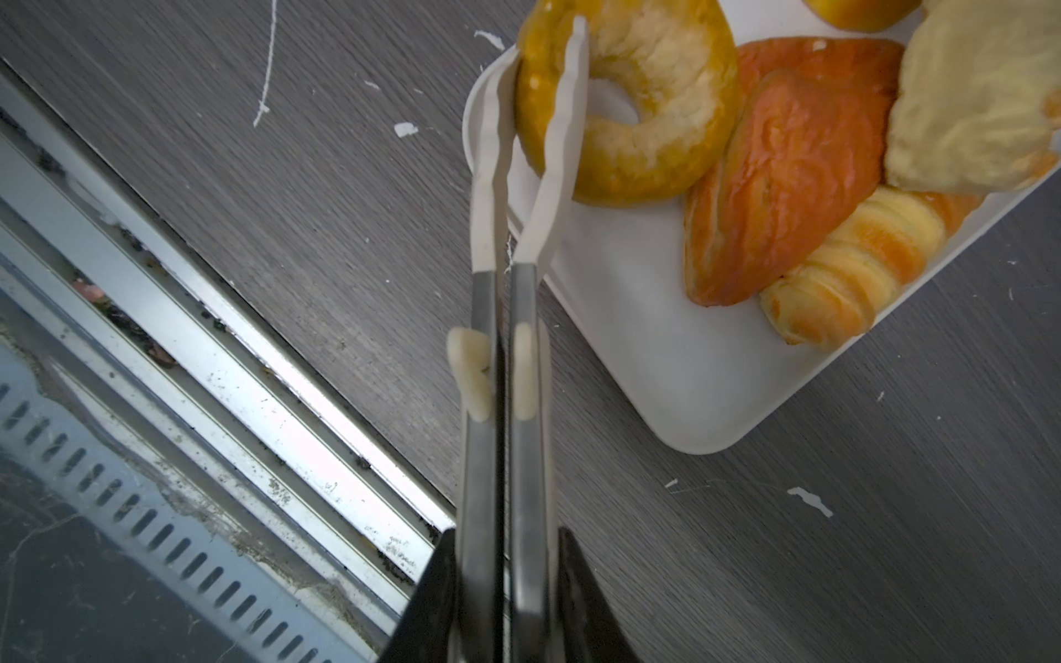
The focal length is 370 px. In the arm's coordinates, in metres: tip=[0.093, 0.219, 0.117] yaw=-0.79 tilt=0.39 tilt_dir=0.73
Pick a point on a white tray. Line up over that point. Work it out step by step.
White tray: at (660, 368)
Going straight down, the gripper lands at: (498, 415)
Gap right in the image: about 0.090 m
Gap up in the image: about 0.024 m
Image right, in the arm's axes = (cos(yaw), sin(yaw)) = (cos(-0.79), sin(-0.79)) = (0.704, -0.710)
Image up, in the arm's axes = (-sin(yaw), cos(yaw)) = (0.710, 0.704)
Move = gap right * image right + gap up * image up = 0.090 * (0.704, -0.710) + 0.024 * (0.710, 0.704) = (0.080, -0.047) m
Goal = tip + move = (0.093, 0.219) + (0.080, -0.047) = (0.173, 0.172) m
Distance to move = sqrt(0.080^2 + (-0.047)^2) = 0.093 m
Lined up before moving (within 0.02 m)? 0.093 >= 0.02, so no
